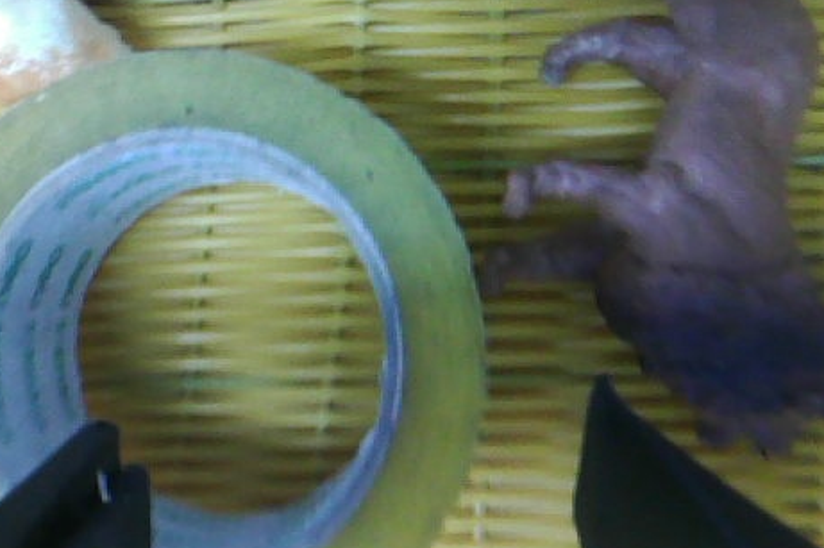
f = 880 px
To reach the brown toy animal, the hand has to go right.
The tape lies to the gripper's left.
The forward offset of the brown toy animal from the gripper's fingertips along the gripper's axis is 6 cm.
